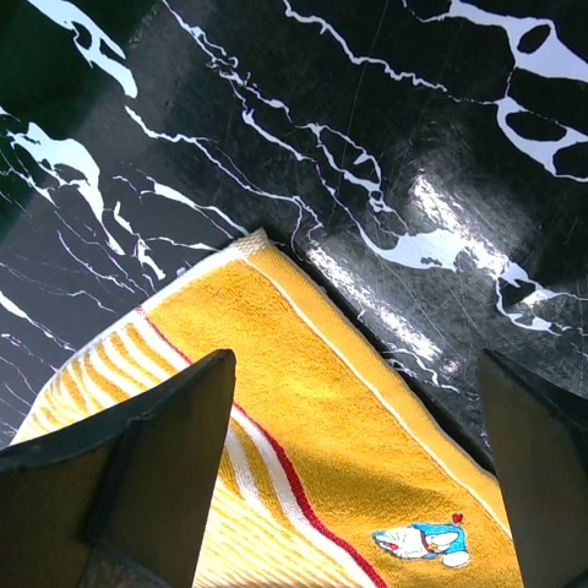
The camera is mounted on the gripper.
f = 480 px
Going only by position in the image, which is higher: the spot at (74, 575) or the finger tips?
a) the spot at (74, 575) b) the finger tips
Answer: b) the finger tips
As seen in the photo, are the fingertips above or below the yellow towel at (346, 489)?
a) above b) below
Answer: a) above
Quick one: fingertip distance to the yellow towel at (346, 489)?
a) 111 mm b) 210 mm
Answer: a) 111 mm
